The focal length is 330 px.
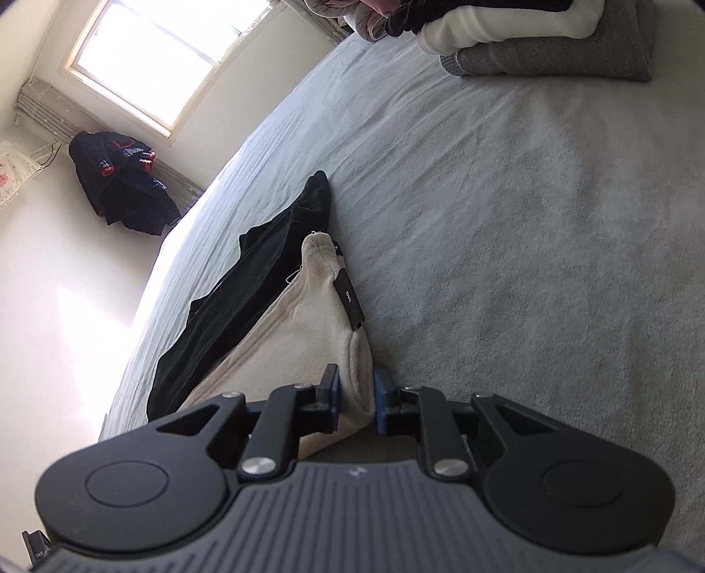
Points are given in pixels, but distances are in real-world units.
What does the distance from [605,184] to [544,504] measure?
0.143m

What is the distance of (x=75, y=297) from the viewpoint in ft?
5.201

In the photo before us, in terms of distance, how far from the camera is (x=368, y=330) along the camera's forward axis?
187mm

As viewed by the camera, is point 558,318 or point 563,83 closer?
point 558,318

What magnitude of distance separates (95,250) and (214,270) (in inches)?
85.58

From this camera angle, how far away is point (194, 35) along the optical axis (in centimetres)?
169.2

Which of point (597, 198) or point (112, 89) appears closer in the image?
point (597, 198)

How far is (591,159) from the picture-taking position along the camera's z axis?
126 mm

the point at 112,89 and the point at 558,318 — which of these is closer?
the point at 558,318

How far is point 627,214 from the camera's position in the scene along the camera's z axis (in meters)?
0.102

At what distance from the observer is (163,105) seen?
6.655 feet

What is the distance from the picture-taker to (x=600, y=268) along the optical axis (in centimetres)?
10.4

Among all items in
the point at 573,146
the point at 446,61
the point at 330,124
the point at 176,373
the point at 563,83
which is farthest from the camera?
the point at 330,124

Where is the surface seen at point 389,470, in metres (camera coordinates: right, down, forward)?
(0.007, 0.034, 0.057)

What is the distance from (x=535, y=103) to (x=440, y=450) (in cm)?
22.4

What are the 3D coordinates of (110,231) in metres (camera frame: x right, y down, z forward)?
(-1.939, -0.484, 2.037)

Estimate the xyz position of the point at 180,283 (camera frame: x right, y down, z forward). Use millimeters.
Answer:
(-430, -22, 729)

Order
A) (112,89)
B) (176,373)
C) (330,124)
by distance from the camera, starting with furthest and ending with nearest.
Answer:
(112,89), (330,124), (176,373)

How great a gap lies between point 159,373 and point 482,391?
1.558 feet

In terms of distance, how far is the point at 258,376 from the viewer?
0.771ft

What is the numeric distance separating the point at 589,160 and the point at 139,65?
3009 millimetres

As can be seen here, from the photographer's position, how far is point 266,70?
6.336 feet

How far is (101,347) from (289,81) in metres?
2.236
